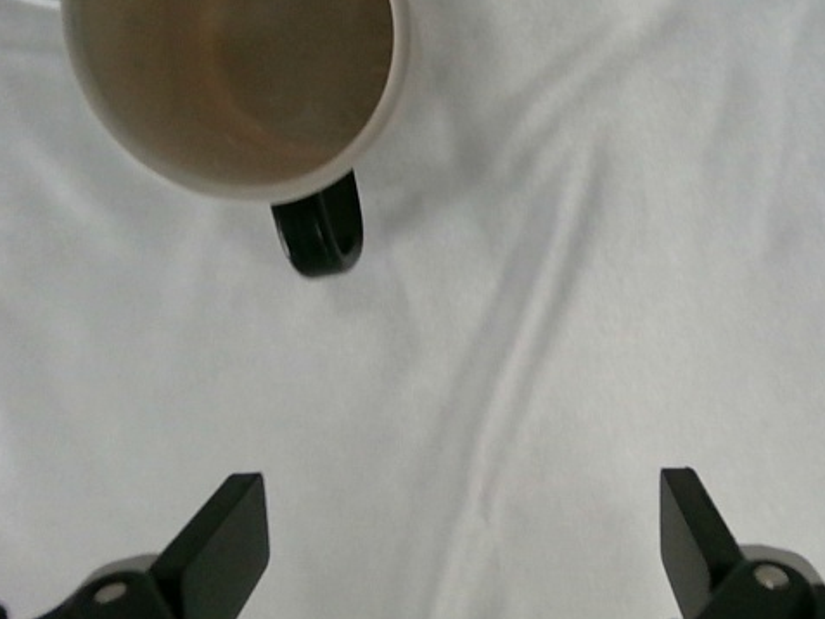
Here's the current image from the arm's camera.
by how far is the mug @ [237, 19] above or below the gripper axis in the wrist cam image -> 13.1 cm up.
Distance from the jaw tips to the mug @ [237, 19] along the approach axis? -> About 10.9 cm.
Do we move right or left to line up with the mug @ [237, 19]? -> Left.
